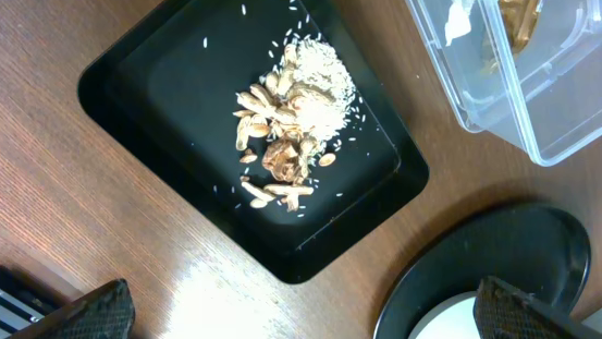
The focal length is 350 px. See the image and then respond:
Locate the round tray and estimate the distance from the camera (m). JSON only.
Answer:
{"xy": [502, 259], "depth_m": 0.490}

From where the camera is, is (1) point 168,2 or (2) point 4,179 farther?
(2) point 4,179

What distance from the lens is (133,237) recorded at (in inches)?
13.05

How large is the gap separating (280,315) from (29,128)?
314 mm

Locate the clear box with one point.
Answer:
(567, 105)

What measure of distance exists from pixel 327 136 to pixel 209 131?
107 millimetres

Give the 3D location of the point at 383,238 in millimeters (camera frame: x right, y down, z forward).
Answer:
(98, 81, 416)

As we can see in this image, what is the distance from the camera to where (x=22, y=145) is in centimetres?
27.7

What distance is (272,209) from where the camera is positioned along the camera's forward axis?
35.7cm

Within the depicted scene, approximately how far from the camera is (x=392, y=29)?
0.32 metres

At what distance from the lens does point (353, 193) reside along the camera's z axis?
1.230ft

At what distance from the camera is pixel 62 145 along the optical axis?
0.28 m

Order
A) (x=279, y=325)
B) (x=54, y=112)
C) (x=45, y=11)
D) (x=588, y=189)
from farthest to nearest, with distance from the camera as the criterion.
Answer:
(x=588, y=189)
(x=279, y=325)
(x=54, y=112)
(x=45, y=11)

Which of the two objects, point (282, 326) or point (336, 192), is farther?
point (282, 326)

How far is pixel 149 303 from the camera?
366mm

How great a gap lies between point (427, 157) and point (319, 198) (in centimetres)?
12.8

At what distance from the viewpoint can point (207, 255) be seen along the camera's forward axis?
36.2cm

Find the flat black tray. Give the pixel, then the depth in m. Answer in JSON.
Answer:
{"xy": [154, 95], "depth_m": 0.286}

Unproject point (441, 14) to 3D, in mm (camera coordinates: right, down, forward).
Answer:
(121, -134, 302)

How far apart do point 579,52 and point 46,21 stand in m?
0.49
